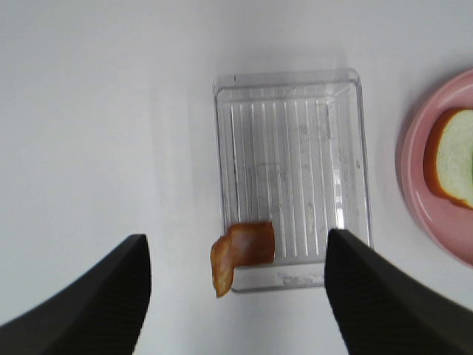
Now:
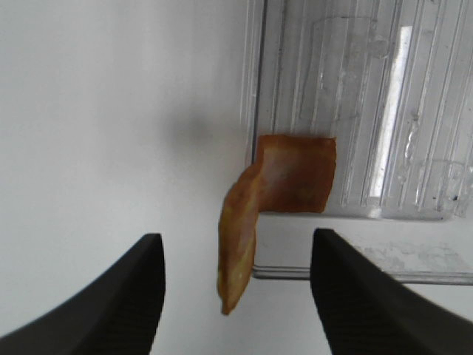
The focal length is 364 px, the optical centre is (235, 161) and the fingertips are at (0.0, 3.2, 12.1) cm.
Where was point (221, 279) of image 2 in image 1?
[214, 282]
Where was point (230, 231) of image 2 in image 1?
[215, 260]
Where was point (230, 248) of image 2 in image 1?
[216, 269]
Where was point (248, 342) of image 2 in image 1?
out of view
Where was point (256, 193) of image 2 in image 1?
[229, 248]
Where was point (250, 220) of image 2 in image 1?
[227, 260]
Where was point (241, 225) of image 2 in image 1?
[221, 260]
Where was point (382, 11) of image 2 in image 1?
[281, 159]
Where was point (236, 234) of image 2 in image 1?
[218, 262]
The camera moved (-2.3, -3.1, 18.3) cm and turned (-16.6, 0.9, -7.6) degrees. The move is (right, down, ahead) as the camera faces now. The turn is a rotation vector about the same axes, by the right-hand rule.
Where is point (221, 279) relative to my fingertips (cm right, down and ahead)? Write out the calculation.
Same point in image 1: (214, 282)
Lens distortion: small
With the camera's turn undone = (214, 282) rotated by (16.6, -0.9, 7.6) degrees = (201, 169)
Shift in y = 169 − 279 = -110 px
Pixels from centre = 169 − 161 = 8 px
Depth = (focal length × move down − pixels from centre × move ahead) ÷ shift = (364 × (-3.1) − 8 × 18.3) ÷ (-110) = (-1128.4 − 146.4) ÷ (-110) = -1274.8 ÷ (-110) = 11.6 cm
Right of the camera = (x − centre x) × depth ÷ focal length = (221 − 235) × 11.6 ÷ 364 = -0.4 cm
Down from the camera = (y − centre y) × depth ÷ focal length = (279 − 161) × 11.6 ÷ 364 = 3.8 cm
Offset = (right, down, depth) − fingertips = (-0.4, 3.8, 11.6) − (0.0, 3.2, 12.1) = (-0.4, 0.6, -0.5) cm
Is that point where the fingertips would close? yes
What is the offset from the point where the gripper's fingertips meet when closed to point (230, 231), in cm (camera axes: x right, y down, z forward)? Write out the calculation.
Same point in image 1: (215, 260)
Lens distortion: small
With the camera's turn undone = (215, 260) rotated by (16.6, -0.9, 7.6) degrees = (204, 149)
Shift in y = 149 − 231 = -82 px
Pixels from centre = 149 − 161 = -12 px
Depth = (focal length × move down − pixels from centre × move ahead) ÷ shift = (364 × (-3.1) − (-12) × 18.3) ÷ (-82) = (-1128.4 − (-219.6)) ÷ (-82) = -908.8 ÷ (-82) = 11.1 cm
Right of the camera = (x − centre x) × depth ÷ focal length = (230 − 235) × 11.1 ÷ 364 = -0.2 cm
Down from the camera = (y − centre y) × depth ÷ focal length = (231 − 161) × 11.1 ÷ 364 = 2.1 cm
Offset = (right, down, depth) − fingertips = (-0.2, 2.1, 11.1) − (0.0, 3.2, 12.1) = (-0.2, -1.1, -1.0) cm
Is that point where the fingertips would close? maybe
